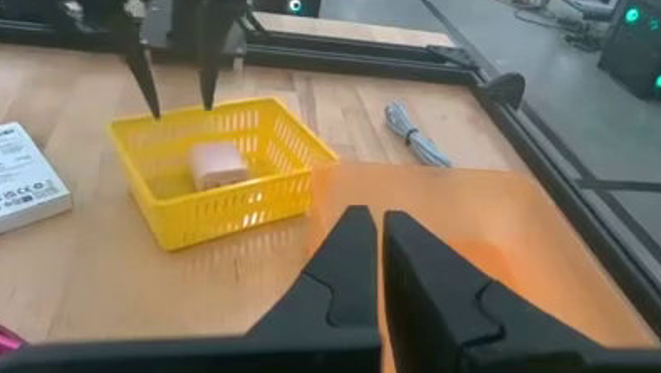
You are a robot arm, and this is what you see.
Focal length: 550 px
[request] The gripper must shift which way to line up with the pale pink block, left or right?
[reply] left
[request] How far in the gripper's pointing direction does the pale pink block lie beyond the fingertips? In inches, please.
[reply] 12.7 inches
